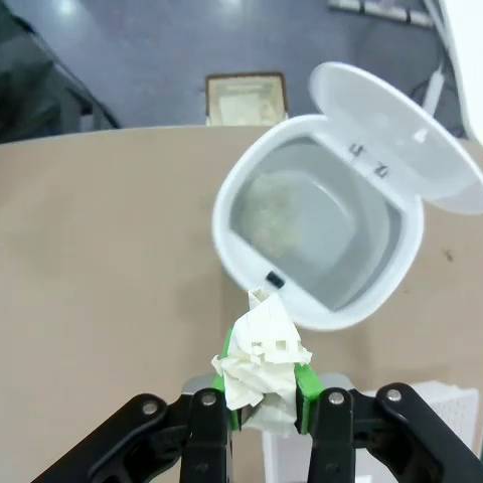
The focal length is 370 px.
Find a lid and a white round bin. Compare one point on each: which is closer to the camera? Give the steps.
Lid: pixel (346, 93), depth ≈ 16.6 cm
White round bin: pixel (311, 191), depth ≈ 32.8 cm
Depths: 16.6 < 32.8
Closer to the camera: lid
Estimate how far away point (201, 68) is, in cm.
128.0
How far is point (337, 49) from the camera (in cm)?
134.5
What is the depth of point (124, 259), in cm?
34.8
